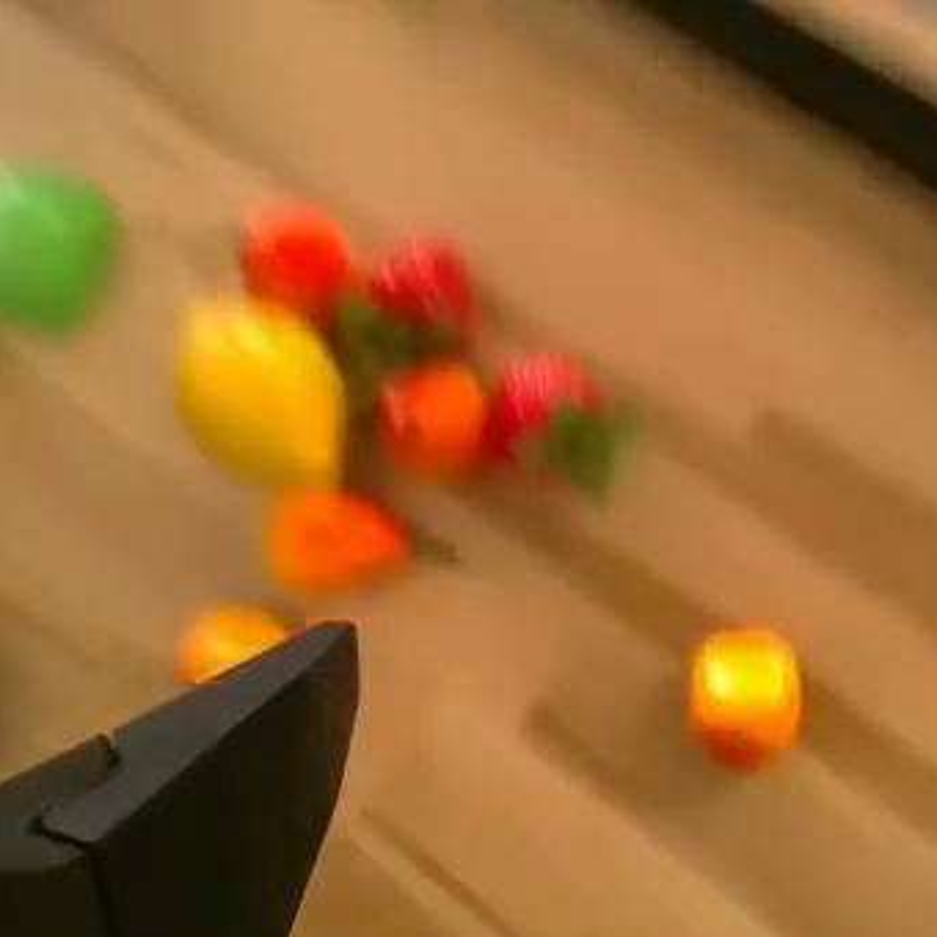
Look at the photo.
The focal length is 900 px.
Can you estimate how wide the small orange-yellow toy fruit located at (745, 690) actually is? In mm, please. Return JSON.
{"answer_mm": 27}
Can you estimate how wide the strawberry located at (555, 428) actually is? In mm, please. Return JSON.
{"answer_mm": 37}
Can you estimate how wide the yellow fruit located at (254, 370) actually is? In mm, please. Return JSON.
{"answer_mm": 43}
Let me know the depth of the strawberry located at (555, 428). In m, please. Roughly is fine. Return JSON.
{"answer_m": 0.22}
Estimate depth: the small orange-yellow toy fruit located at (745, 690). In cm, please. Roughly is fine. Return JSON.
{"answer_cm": 22}
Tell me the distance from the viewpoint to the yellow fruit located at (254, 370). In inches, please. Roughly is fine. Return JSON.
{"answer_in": 9}
